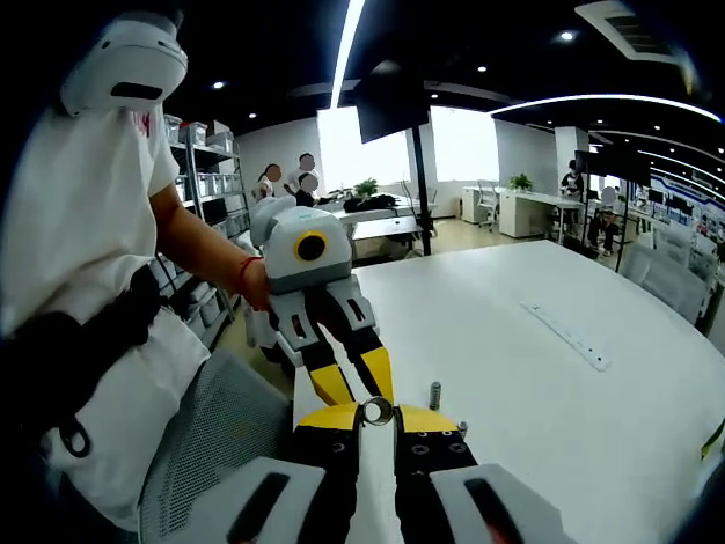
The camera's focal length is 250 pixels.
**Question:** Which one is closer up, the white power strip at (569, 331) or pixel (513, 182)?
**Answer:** The white power strip at (569, 331).

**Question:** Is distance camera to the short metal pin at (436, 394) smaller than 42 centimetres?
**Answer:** Yes.

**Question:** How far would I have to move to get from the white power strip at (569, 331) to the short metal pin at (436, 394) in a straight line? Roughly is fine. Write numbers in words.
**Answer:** Thirty-nine centimetres.

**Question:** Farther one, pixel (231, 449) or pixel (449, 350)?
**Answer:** Pixel (449, 350).

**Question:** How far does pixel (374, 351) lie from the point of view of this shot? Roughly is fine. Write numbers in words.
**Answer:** Seventeen centimetres.

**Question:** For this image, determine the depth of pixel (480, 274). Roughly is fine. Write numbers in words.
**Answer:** Seventy-four centimetres.

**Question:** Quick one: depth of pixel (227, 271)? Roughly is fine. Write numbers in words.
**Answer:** Twenty-nine centimetres.

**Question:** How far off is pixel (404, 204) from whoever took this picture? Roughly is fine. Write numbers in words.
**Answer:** Two hundred forty-eight centimetres.

